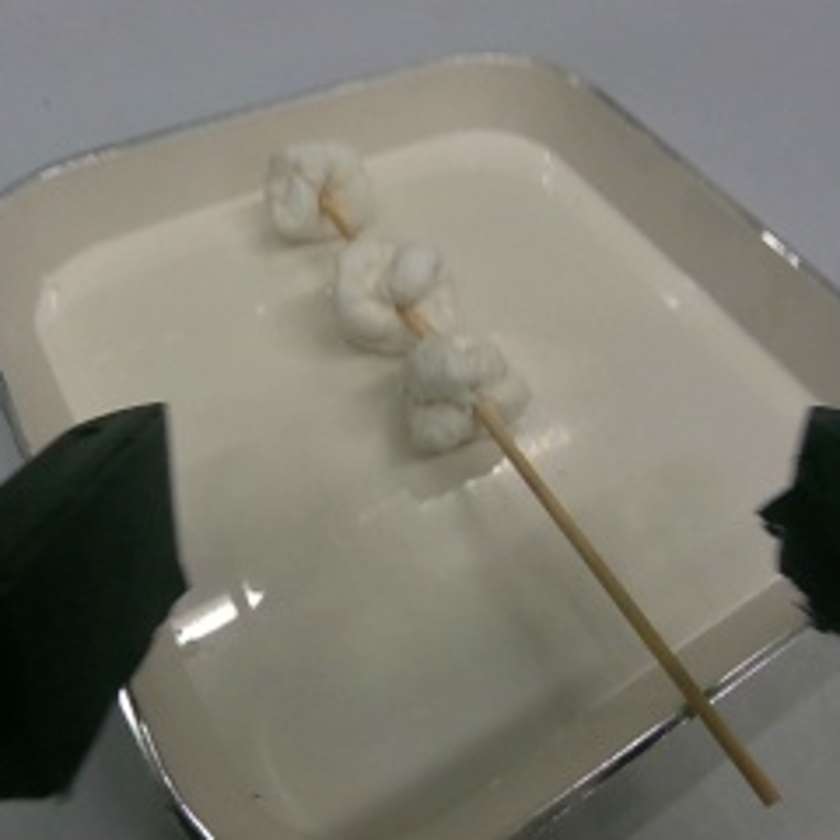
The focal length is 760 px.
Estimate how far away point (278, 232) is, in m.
0.18
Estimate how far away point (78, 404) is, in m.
0.15
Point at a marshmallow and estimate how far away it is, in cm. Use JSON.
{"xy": [313, 176], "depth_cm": 17.4}
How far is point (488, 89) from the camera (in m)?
0.20
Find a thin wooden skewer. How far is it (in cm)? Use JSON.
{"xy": [484, 411], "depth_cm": 14.1}
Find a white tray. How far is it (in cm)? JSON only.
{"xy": [397, 684], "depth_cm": 12.1}
